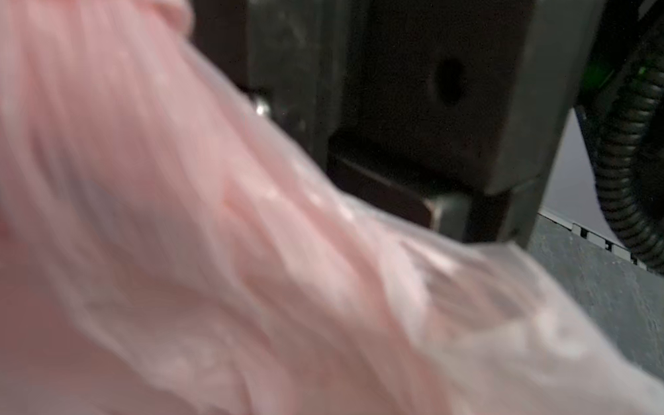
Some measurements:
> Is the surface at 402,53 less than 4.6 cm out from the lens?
No.
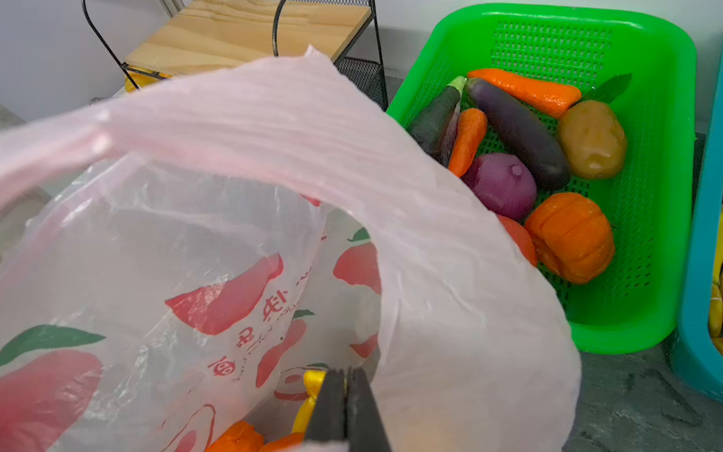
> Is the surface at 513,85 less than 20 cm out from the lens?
No.
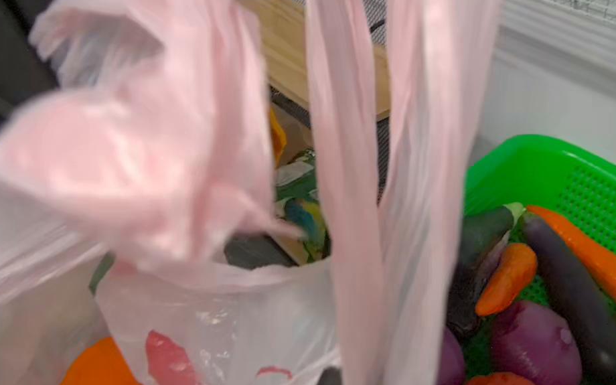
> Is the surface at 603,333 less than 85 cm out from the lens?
Yes.
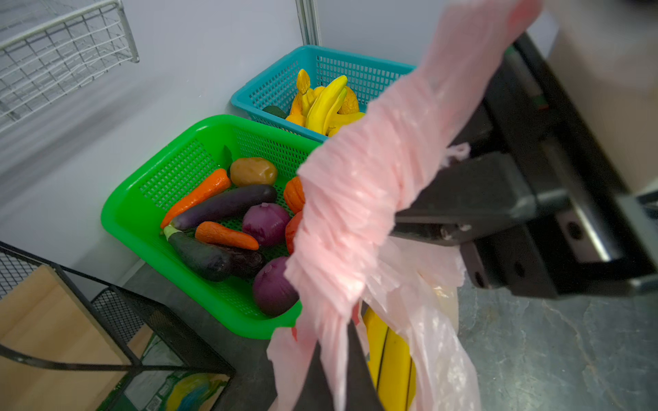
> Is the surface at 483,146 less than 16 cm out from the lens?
Yes.
